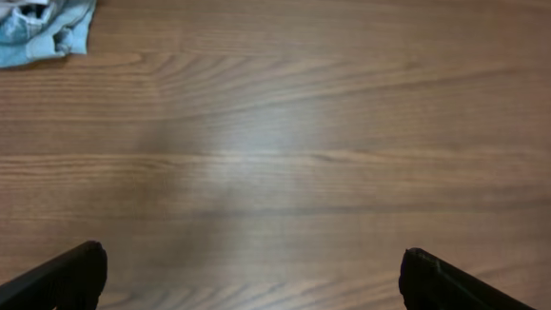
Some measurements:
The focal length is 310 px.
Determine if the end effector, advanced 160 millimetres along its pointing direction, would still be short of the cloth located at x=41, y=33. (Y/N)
Y.
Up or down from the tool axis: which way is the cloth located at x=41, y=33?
Up.
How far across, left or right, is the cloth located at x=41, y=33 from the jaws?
22 centimetres to the left.
